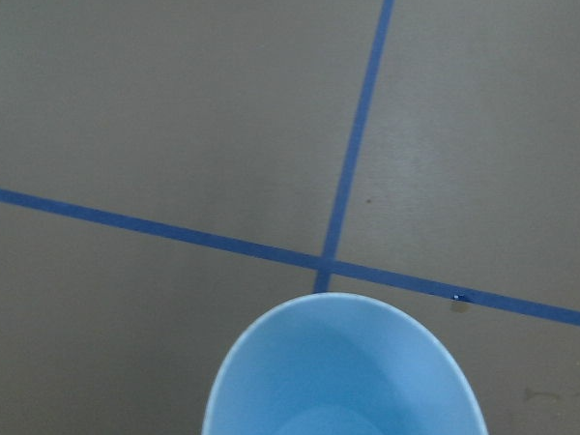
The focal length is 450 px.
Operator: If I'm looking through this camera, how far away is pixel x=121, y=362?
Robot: 0.271 m
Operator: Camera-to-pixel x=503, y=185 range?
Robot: 0.318 m
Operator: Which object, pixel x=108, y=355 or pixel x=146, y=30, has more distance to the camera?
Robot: Pixel x=146, y=30
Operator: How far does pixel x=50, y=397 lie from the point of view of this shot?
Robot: 0.264 m
